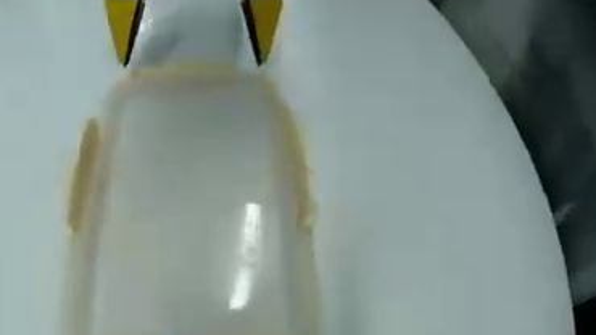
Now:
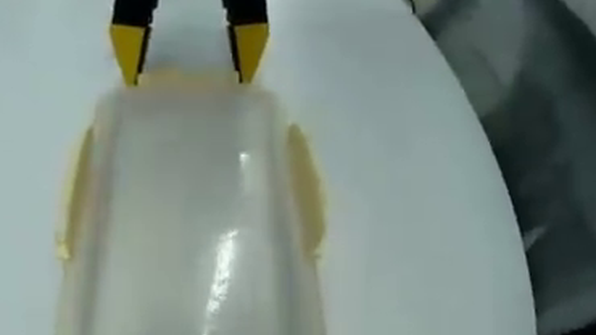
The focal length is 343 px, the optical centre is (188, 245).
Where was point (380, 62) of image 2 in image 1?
[384, 28]
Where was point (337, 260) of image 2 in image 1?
[351, 212]
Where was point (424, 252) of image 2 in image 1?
[445, 204]
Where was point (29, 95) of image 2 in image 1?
[35, 82]
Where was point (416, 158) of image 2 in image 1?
[427, 114]
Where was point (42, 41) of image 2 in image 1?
[48, 33]
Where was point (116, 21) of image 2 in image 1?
out of view
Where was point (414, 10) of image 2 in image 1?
out of view
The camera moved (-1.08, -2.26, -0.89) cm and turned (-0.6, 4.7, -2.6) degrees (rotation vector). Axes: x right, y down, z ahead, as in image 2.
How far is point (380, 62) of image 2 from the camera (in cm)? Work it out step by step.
In image 1: (384, 28)
Lens distortion: too large to triangulate
Depth ≈ 25.0 cm
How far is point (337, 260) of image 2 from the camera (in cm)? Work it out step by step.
In image 1: (351, 212)
Lens distortion: too large to triangulate
Depth ≈ 17.0 cm
